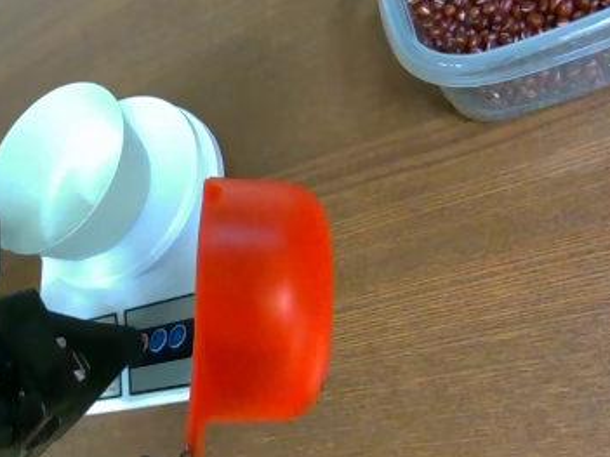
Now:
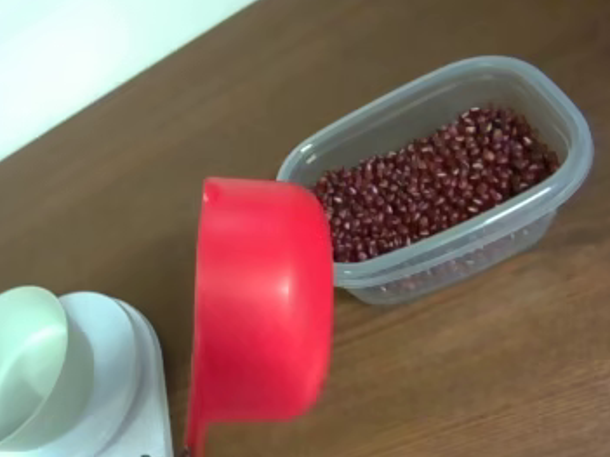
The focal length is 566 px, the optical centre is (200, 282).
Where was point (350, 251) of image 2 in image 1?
[462, 45]
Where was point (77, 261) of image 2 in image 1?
[133, 67]
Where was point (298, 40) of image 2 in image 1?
out of view
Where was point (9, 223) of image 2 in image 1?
[60, 24]
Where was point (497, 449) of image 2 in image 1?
[603, 287]
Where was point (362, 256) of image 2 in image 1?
[476, 50]
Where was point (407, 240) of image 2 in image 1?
[538, 32]
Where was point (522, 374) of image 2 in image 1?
out of view
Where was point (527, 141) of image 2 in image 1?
out of view
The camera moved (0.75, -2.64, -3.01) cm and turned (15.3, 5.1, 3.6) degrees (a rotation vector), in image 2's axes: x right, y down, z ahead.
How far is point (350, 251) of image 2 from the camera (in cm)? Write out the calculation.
Match in image 1: (462, 45)
Lens distortion: small
With the camera's turn undone = (462, 45) rotated by (-15.3, -5.1, -3.6) degrees = (378, 201)
Shift in y = 201 − 251 = -50 px
Pixels from centre = 201 − 282 = -81 px
Depth = (focal length × move down − pixels from centre × move ahead) ÷ shift = (566 × (-2.64) − (-81) × (-3.01)) ÷ (-50) = (-1494.24 − 243.81) ÷ (-50) = -1738.05 ÷ (-50) = 34.8 cm
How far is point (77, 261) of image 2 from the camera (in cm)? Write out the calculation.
Match in image 1: (133, 67)
Lens distortion: small
With the camera's turn undone = (133, 67) rotated by (-15.3, -5.1, -3.6) degrees = (78, 231)
Shift in y = 231 − 261 = -30 px
Pixels from centre = 231 − 282 = -51 px
Depth = (focal length × move down − pixels from centre × move ahead) ÷ shift = (566 × (-2.64) − (-51) × (-3.01)) ÷ (-30) = (-1494.24 − 153.51) ÷ (-30) = -1647.75 ÷ (-30) = 54.9 cm
